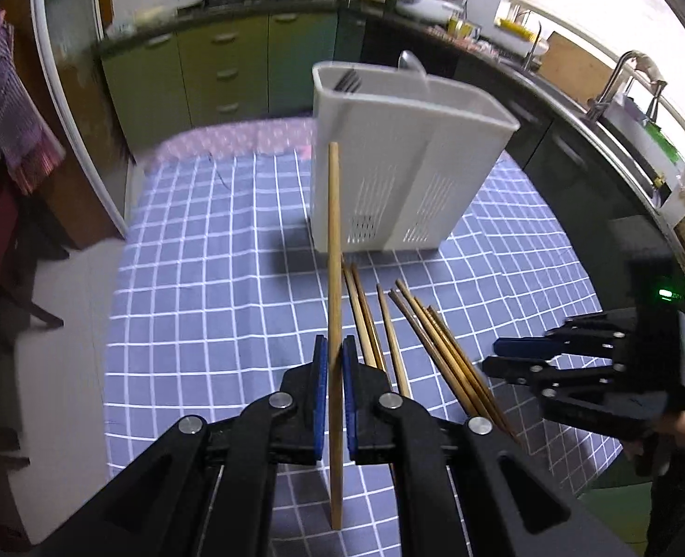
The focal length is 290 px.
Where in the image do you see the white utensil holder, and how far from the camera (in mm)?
[406, 155], 176 mm

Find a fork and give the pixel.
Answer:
(348, 81)

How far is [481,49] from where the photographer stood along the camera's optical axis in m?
0.74

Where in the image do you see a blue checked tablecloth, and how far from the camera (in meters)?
(196, 296), 0.232 meters

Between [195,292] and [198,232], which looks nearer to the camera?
[195,292]

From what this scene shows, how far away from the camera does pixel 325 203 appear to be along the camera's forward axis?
8.46 inches

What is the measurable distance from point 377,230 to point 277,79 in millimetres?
1603

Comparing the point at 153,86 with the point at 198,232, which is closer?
the point at 198,232

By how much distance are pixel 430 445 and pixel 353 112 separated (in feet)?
0.52

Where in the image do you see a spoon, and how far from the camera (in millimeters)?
(411, 62), 163 millimeters

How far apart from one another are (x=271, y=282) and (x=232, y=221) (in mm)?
85

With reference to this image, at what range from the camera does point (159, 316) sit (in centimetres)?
21.6

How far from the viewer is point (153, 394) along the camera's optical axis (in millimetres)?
182

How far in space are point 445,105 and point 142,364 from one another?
0.33 meters

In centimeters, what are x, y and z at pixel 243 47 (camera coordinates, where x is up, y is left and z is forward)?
(119.4, 50.4, 106.4)

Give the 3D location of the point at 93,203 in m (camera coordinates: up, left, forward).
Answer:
(0.312, 1.051, 0.841)

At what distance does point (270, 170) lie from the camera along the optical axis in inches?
12.72

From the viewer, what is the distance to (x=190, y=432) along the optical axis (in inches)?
2.45

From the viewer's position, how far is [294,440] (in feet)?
0.23

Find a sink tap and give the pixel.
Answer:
(612, 85)

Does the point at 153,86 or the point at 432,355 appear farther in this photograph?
the point at 153,86

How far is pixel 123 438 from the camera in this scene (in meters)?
0.16
